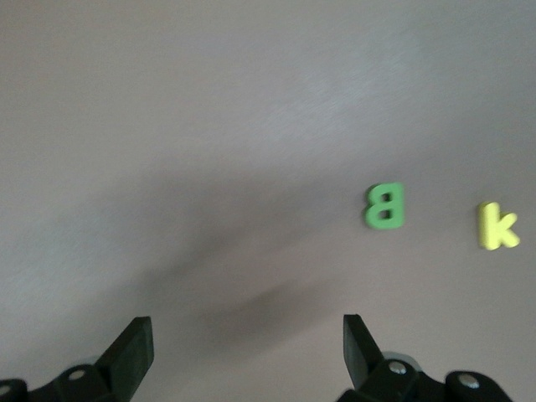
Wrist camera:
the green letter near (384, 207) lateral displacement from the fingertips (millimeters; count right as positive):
90
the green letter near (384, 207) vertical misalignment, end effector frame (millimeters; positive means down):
-49
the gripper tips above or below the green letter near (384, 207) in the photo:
below
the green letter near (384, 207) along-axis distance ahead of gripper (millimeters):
62
